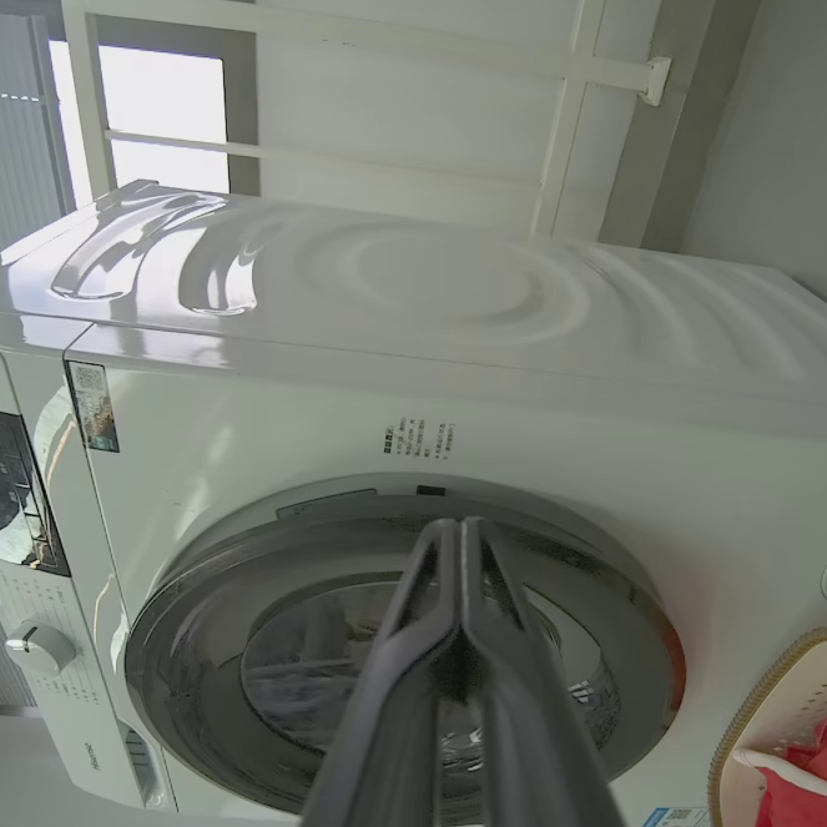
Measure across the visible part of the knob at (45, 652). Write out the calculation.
Real span: about 5.6 cm
Endpoints: (9, 634), (67, 663)
Span in the image = sqrt((67 - 9)^2 + (663 - 634)^2) = 65 px
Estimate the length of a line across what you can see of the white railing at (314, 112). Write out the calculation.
Real span: about 89.9 cm
Endpoints: (79, 112), (579, 112)
Span in the image = 579 - 79 = 500 px
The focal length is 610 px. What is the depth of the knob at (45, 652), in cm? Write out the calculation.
Distance from the camera = focal length * real span / span in the image = 610 * 5.6 / 65 = 52.6 cm
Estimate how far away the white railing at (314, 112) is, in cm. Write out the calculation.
Distance from the camera = focal length * real span / span in the image = 610 * 89.9 / 500 = 109.7 cm
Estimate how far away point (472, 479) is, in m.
0.441
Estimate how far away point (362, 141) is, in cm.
120.5
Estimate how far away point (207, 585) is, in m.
0.435
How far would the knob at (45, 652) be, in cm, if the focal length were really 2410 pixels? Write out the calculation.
Distance from the camera = focal length * real span / span in the image = 2410 * 5.6 / 65 = 207.6 cm
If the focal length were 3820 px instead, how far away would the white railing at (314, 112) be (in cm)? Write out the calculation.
Distance from the camera = focal length * real span / span in the image = 3820 * 89.9 / 500 = 686.8 cm
